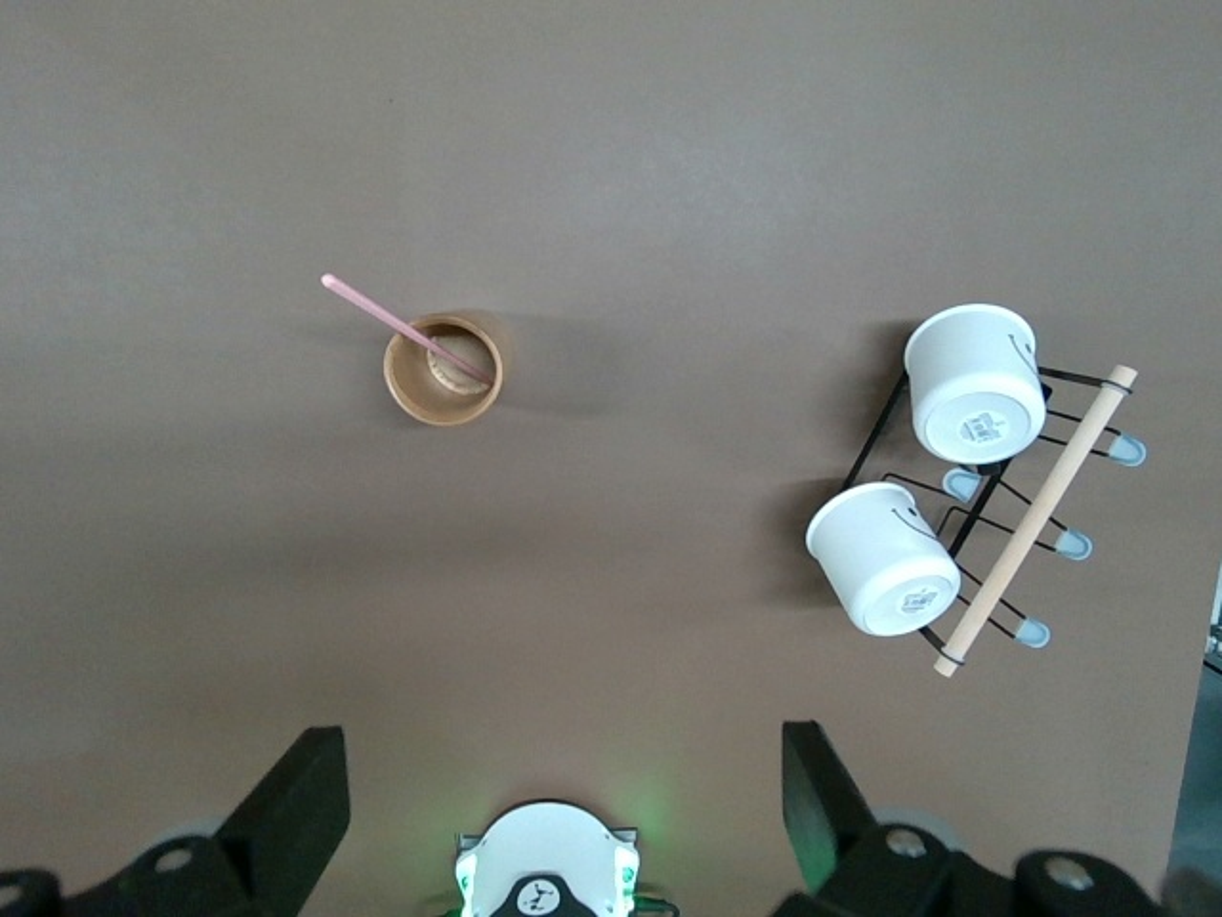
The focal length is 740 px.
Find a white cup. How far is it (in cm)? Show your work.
Position in the image: (969, 362)
Edges: (961, 305), (987, 462)
Span in the image = √((987 − 961)² + (462 − 305)²) = 159 px
Real span ≈ 12.0 cm
Distance = focal length × real span ÷ span in the image = 740 × 12.0 ÷ 159 = 55.8 cm
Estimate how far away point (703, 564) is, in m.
0.70
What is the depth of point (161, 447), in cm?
64.8
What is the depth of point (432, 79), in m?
0.58
